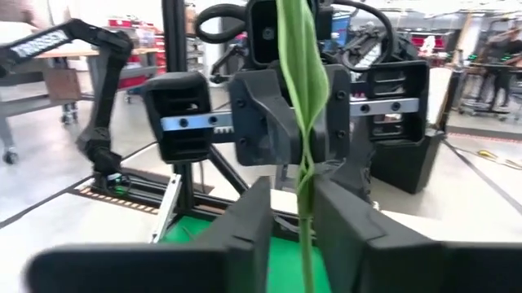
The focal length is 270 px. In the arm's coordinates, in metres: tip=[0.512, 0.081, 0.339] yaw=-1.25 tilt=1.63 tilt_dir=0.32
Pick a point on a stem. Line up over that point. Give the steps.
Stem: at (303, 203)
Where the gripper would land: (285, 189)
Error right in the image ≈ 0.007 m
Error up in the image ≈ -0.007 m
Image right, in the arm's axes = (cos(yaw), sin(yaw)) = (cos(-1.25), sin(-1.25)) = (0.315, -0.949)
Image up, in the arm's axes = (-sin(yaw), cos(yaw)) = (0.949, 0.315)
Move = error right × image right + error up × image up = 0.007 × (0.315, -0.949) + (-0.007) × (0.949, 0.315) = (-0.004, -0.009) m
Goal = tip + move = (0.512, 0.081) + (-0.004, -0.009) = (0.508, 0.072) m
Distance to move = √((-0.004)² + (-0.009)²) = 0.010 m
Lined up to begin with (within 0.02 m)? 0.010 < 0.02, so yes
